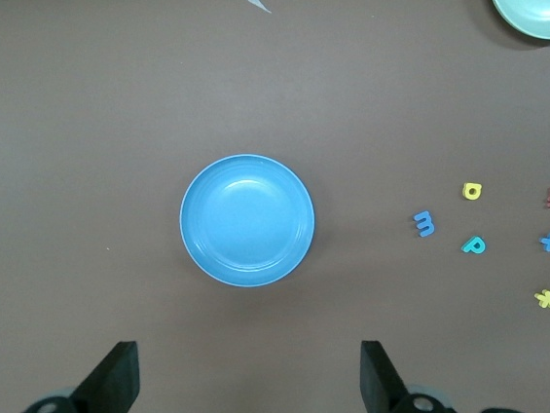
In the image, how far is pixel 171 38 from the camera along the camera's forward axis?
545 millimetres

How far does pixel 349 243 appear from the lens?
0.584m

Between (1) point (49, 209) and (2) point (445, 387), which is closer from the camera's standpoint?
(1) point (49, 209)

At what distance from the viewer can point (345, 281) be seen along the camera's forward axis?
1.939 feet

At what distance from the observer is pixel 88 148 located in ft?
1.846

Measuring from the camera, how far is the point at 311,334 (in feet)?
1.970

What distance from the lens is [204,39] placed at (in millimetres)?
546

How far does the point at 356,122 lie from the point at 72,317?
21.13 inches

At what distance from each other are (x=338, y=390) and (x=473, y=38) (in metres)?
0.581

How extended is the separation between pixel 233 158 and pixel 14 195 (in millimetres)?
343

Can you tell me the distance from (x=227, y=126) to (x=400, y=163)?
266mm

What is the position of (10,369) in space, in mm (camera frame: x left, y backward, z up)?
(428, -603, -263)

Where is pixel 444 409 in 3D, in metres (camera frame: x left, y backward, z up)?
(-0.047, -0.103, -0.056)

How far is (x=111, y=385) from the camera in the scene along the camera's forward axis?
0.125 m

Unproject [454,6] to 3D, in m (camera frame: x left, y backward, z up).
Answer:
(-0.261, -0.545, 0.291)

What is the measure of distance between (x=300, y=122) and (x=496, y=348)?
0.482 metres

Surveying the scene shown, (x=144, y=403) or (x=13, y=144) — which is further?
(x=144, y=403)

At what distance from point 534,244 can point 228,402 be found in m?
0.551

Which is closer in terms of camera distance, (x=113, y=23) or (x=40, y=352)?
(x=113, y=23)

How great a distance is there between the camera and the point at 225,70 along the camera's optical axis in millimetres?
551

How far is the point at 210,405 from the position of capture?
61.4cm
